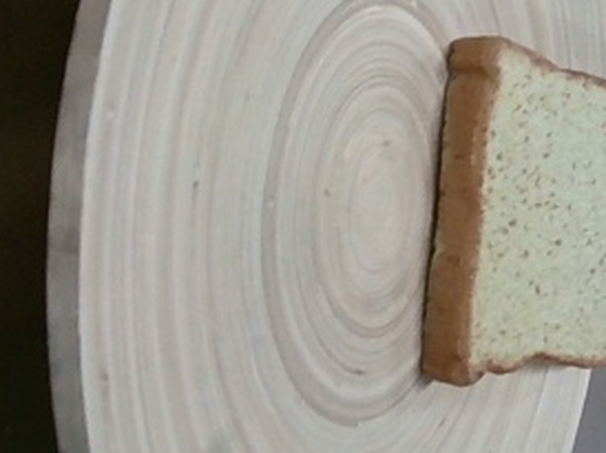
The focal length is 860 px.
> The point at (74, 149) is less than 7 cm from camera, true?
No
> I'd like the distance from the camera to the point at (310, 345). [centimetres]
23.7 cm
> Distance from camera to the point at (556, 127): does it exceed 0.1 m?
Yes
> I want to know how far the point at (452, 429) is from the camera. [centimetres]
30.8 cm
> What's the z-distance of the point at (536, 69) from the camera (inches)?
11.6 in
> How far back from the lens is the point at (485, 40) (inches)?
11.2 in
